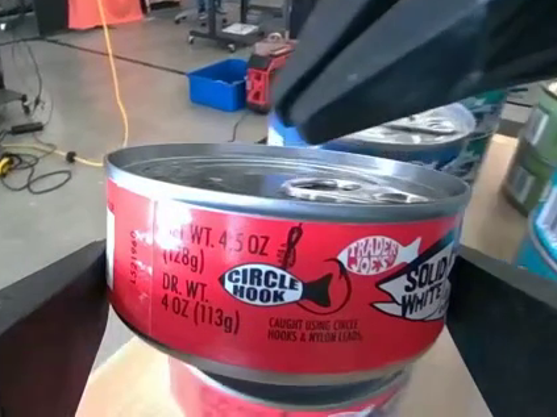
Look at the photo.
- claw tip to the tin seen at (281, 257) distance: 4 cm
